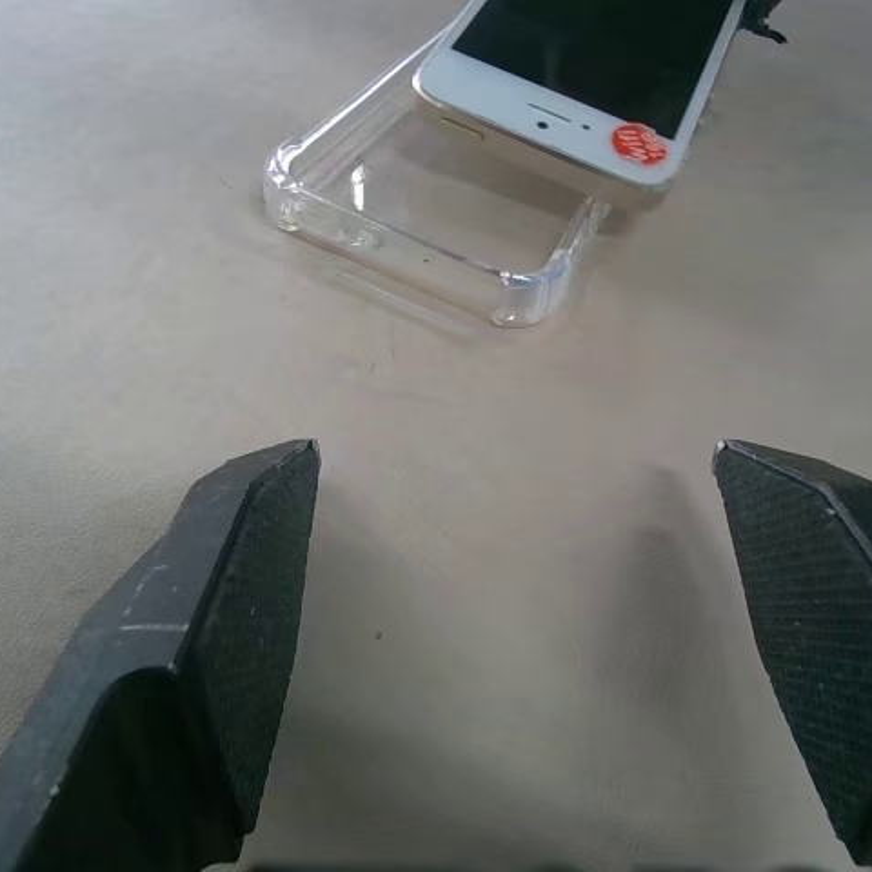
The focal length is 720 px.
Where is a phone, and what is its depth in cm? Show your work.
Position in the image: (587, 91)
Edge pixels: (422, 100), (707, 100)
Apparent size = 707 - 422 = 285 px
Real size ≈ 5.8 cm
Depth = focal length * real size / apparent size = 720 * 5.8 / 285 = 14.7 cm
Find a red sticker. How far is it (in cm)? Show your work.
Position in the image: (636, 140)
Edge pixels: (614, 144), (665, 144)
Apparent size = 665 - 614 = 51 px
Real size ≈ 1.0 cm
Depth = focal length * real size / apparent size = 720 * 1.0 / 51 = 14.1 cm
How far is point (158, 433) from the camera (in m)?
0.105
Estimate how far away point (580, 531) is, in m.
0.105
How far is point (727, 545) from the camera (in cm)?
10.5
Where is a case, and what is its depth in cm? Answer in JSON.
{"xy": [389, 189], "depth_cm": 14.3}
